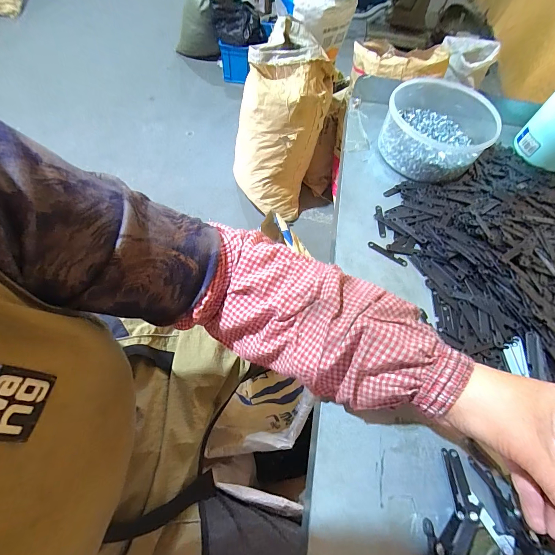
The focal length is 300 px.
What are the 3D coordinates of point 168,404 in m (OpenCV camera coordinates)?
(-0.156, 0.182, 0.433)

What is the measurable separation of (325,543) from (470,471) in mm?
144

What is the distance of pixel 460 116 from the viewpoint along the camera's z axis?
0.482 metres

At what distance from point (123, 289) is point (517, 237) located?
0.445 meters

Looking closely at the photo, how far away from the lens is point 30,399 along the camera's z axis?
0.182 meters

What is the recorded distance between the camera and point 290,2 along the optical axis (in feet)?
4.120

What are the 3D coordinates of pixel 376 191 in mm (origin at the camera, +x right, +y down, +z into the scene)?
(139, -121, 427)

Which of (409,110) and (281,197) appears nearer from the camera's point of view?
(409,110)

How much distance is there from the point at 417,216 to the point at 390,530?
0.337 metres

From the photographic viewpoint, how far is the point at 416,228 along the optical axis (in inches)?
15.32

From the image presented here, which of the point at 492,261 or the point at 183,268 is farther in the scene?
the point at 492,261

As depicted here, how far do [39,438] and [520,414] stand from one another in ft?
1.042

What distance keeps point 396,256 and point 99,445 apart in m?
0.354

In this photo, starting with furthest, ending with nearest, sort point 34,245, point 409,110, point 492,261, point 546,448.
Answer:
1. point 409,110
2. point 492,261
3. point 546,448
4. point 34,245

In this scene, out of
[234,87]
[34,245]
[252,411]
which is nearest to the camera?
[34,245]

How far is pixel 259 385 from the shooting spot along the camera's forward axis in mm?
901

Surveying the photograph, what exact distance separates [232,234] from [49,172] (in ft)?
0.483

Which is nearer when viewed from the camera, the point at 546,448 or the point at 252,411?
the point at 546,448

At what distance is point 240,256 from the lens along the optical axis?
10.91 inches

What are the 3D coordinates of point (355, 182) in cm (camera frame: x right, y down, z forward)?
(11.2, -13.6, 43.3)

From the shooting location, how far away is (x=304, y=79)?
3.343ft

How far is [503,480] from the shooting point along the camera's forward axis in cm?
27.3

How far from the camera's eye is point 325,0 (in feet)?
3.847
